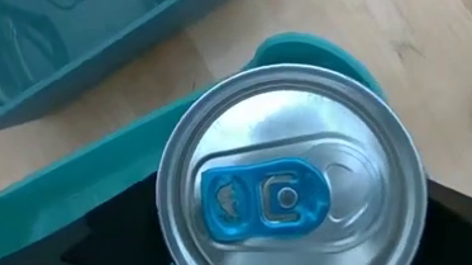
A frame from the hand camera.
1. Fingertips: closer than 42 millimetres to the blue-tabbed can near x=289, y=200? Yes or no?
yes
